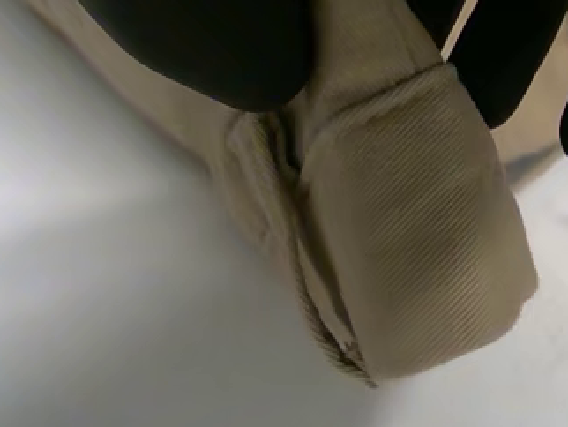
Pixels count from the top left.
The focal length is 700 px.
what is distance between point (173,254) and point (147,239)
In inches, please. around 0.3 in
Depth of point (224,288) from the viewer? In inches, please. around 7.6 in
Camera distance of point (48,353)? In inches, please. around 6.7 in
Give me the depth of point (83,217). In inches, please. around 7.4 in
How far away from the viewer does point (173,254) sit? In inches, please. around 7.6 in
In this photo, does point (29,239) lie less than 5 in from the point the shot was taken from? nope
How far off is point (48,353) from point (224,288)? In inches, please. around 1.8 in
